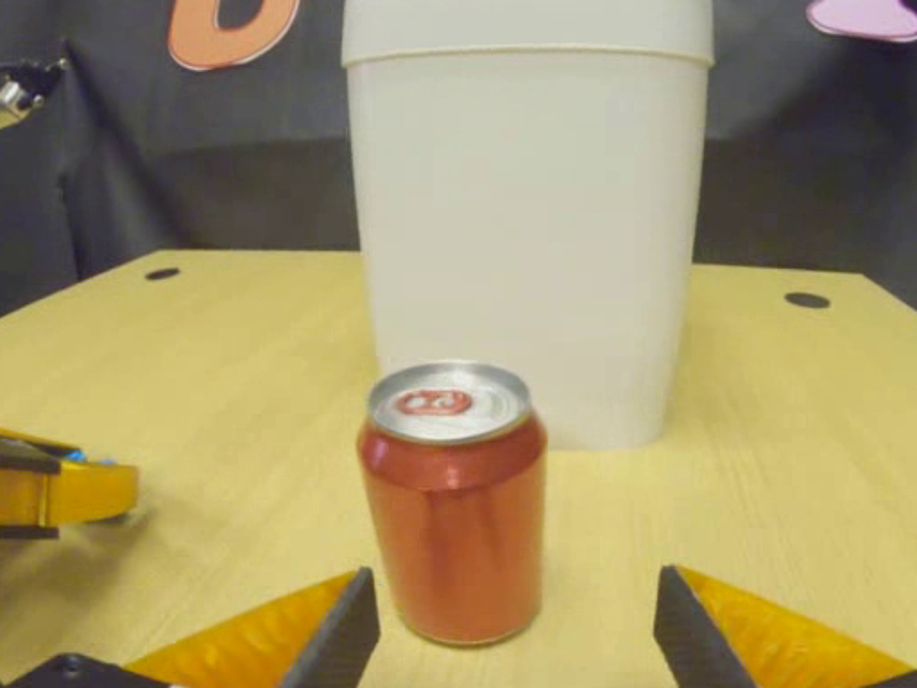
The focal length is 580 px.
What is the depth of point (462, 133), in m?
0.27
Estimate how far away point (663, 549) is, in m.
0.26
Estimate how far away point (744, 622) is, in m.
0.11
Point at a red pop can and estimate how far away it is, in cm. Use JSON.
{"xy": [452, 436], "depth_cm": 17.2}
